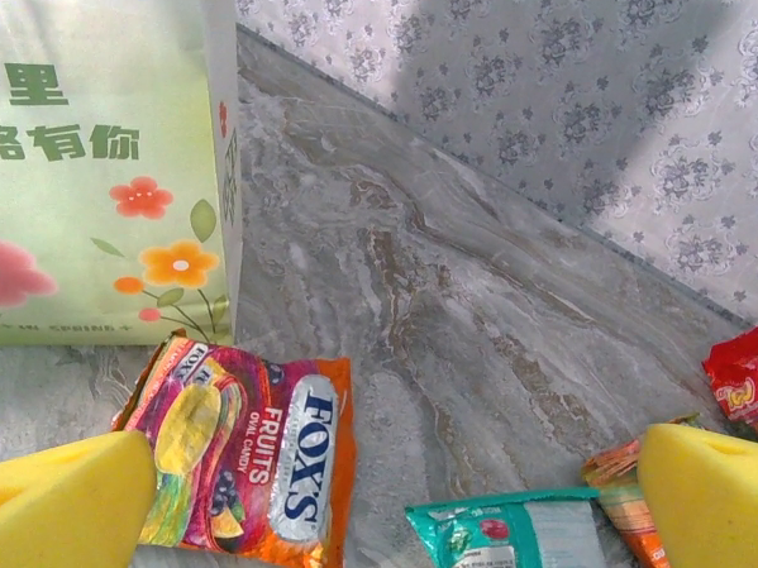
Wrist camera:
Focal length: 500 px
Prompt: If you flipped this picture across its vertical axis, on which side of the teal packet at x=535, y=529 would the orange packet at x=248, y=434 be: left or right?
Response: right

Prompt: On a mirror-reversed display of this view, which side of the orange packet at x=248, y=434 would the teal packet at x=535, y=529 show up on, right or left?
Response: left

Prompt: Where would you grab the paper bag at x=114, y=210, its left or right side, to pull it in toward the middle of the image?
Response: right

